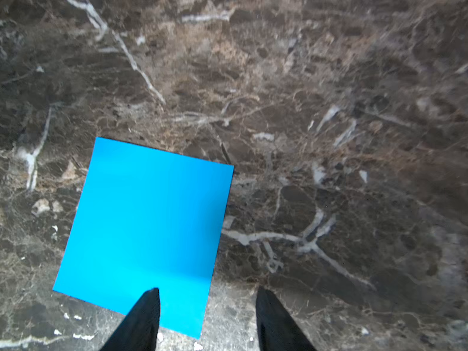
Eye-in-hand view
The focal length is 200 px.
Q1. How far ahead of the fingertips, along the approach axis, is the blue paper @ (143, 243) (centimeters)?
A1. 5.8cm ahead.

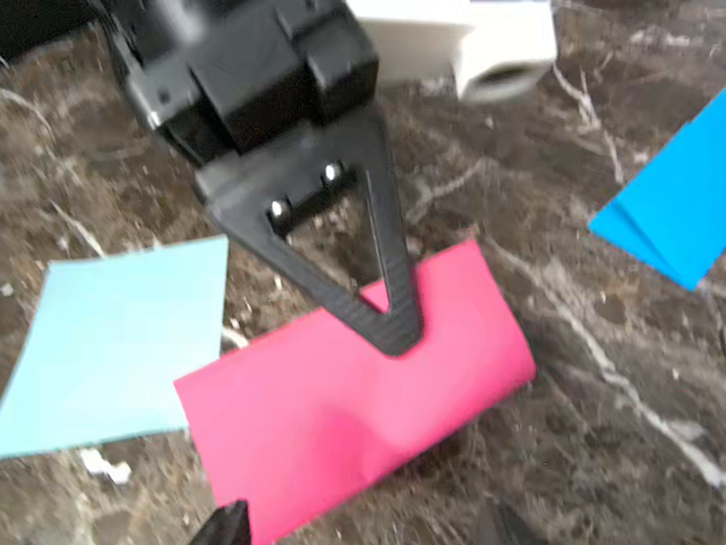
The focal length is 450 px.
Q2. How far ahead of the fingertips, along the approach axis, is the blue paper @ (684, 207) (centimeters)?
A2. 17.1cm ahead.

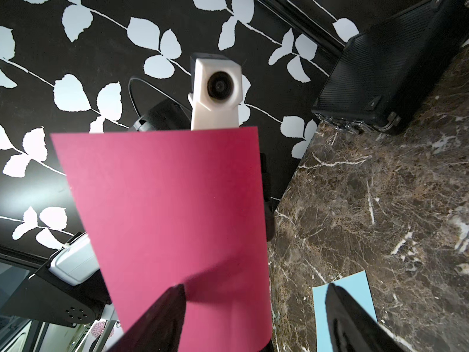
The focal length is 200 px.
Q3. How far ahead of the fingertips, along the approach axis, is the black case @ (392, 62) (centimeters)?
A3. 33.1cm ahead.

